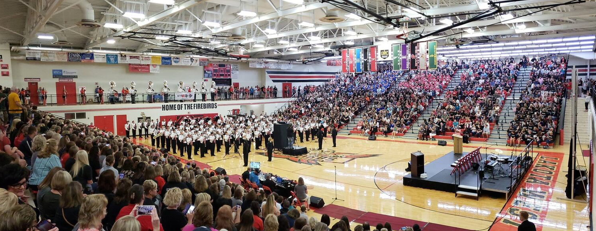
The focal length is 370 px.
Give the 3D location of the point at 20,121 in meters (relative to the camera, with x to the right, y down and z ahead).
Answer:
(-5.97, 0.12, 7.89)

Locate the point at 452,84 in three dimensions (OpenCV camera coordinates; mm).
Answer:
(14439, -2913, 34544)

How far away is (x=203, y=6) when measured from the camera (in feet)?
67.0

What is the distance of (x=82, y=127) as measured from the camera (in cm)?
1477

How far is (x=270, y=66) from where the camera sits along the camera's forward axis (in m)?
39.0

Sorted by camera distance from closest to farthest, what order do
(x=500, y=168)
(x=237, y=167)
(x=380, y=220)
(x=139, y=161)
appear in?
(x=139, y=161) → (x=380, y=220) → (x=500, y=168) → (x=237, y=167)

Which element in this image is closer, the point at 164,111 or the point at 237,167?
the point at 237,167

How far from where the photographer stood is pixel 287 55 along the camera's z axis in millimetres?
40158

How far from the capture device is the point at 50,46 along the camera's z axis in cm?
2555

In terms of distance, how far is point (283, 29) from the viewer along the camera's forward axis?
80.6 feet

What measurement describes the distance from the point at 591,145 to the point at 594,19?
8.75 metres

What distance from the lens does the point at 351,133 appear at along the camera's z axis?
94.4ft

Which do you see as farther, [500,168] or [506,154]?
[506,154]

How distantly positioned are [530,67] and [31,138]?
38.9 meters

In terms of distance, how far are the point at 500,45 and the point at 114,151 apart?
30.0 meters

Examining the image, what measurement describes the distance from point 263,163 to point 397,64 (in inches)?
336

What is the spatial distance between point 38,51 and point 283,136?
17901 mm

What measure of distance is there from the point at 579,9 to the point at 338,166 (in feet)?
41.3

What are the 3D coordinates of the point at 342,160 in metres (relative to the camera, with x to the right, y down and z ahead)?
(2.14, 2.21, 17.91)

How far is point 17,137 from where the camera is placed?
7366 millimetres

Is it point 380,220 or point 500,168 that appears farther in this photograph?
point 500,168

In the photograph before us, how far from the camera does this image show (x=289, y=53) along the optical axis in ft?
98.4

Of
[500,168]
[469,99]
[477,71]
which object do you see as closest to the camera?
[500,168]
